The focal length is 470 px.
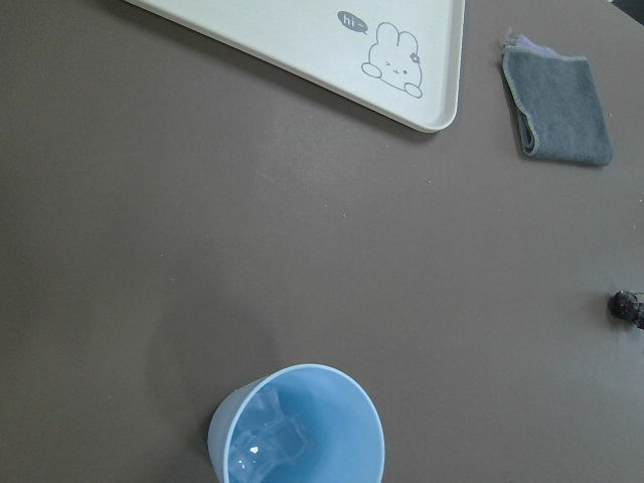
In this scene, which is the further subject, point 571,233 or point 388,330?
point 571,233

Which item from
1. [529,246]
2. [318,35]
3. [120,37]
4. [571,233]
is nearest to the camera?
[120,37]

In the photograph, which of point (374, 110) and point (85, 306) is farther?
point (374, 110)

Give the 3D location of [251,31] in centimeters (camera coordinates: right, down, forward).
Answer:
(-5.3, -15.7, 34.5)

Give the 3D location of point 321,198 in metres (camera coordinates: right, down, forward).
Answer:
(-0.001, -0.033, 0.337)

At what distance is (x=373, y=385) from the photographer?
1.045 ft

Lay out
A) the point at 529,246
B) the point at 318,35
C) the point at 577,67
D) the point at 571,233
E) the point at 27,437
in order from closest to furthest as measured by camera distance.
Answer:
the point at 27,437 → the point at 318,35 → the point at 529,246 → the point at 571,233 → the point at 577,67

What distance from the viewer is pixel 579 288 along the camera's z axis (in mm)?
430

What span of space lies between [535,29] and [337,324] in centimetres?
40.6

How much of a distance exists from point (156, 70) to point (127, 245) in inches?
4.71

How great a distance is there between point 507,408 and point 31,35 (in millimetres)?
414

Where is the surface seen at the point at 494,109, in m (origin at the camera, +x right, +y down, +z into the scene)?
(0.163, -0.128, 0.442)

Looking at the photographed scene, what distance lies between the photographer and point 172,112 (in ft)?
1.002

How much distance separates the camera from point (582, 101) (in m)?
0.490

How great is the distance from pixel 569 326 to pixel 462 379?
0.431 feet

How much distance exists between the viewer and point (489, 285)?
38.5 centimetres

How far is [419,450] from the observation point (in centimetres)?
32.1

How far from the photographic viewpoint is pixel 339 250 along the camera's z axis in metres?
0.333

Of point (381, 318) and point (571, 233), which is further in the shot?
point (571, 233)

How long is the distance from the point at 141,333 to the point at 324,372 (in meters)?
0.112

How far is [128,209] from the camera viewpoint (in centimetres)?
27.8

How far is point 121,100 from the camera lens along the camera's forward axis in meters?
0.293

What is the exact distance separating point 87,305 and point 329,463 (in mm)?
157
